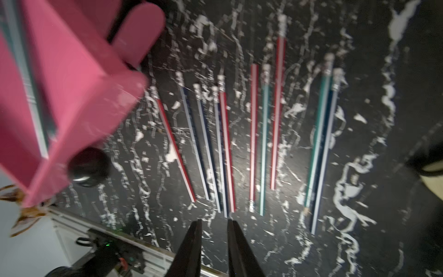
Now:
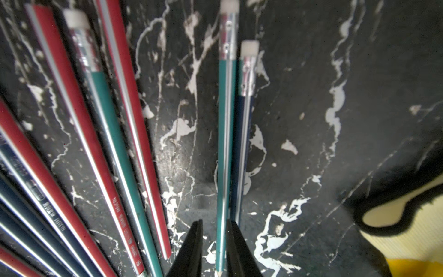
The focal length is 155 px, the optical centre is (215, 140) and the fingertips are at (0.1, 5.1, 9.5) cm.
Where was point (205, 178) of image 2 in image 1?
[305, 137]
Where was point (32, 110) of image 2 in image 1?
[233, 101]
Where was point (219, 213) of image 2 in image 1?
[312, 159]
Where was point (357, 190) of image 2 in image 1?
[417, 151]
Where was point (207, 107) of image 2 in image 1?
[313, 97]
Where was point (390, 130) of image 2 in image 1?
[432, 107]
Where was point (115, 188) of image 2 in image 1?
[255, 140]
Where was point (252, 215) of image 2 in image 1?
[334, 165]
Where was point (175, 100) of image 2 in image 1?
[296, 95]
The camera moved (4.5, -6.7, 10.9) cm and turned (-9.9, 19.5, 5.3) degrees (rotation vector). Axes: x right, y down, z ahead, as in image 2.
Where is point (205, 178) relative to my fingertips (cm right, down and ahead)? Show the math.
Same point in image 1: (305, 137)
Lens distortion: small
Without the rotation = (305, 137) rotated by (9.9, -19.5, -5.3) degrees = (243, 106)
Parallax in y = 106 - 178 = -72 px
Pixels from centre = 106 - 140 = -34 px
Depth = (focal length * move down - pixels from centre * move ahead) / parallax = (155 * (-6.7) - (-34) * 10.9) / (-72) = (-1038.5 - (-370.6)) / (-72) = -667.9 / (-72) = 9.3 cm
Right of the camera: about -0.6 cm
Down from the camera: about 2.1 cm
Offset = (right, down, depth) - fingertips = (-0.6, 2.1, 9.3) - (0.1, 5.1, 9.5) = (-0.7, -3.0, -0.2) cm
Would closing now pinch that exact spot? no
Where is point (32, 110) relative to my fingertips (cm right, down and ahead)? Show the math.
Same point in image 1: (233, 101)
Lens distortion: small
Without the rotation = (233, 101) rotated by (9.9, -19.5, -5.3) degrees = (174, 70)
Parallax in x = 174 - 32 = 142 px
Pixels from centre = 174 - 215 = -41 px
Depth = (focal length * move right - pixels from centre * move ahead) / parallax = (155 * 4.5 - (-41) * 10.9) / 142 = (697.5 - (-446.9)) / 142 = 1144.4 / 142 = 8.1 cm
Right of the camera = (x - centre x) * depth / focal length = (32 - 215) * 8.1 / 155 = -9.6 cm
Down from the camera = (y - centre y) * depth / focal length = (110 - 140) * 8.1 / 155 = -1.6 cm
Offset = (right, down, depth) - fingertips = (-9.6, -1.6, 8.1) - (0.1, 5.1, 9.5) = (-9.7, -6.7, -1.4) cm
Would closing now pinch that exact spot? no
